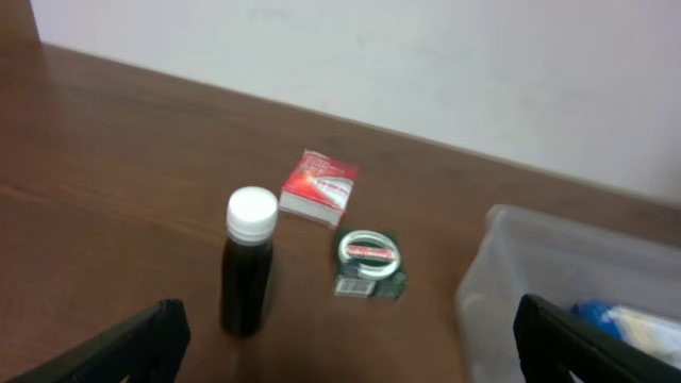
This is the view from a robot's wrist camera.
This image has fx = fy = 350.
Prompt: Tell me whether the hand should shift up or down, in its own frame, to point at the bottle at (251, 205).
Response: Down.

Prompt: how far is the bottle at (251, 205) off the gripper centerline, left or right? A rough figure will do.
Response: 54 mm to the left.

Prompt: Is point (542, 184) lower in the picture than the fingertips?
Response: No.

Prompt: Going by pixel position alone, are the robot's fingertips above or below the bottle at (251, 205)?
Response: Below.

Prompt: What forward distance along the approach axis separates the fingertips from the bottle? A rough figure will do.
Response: 111 mm.

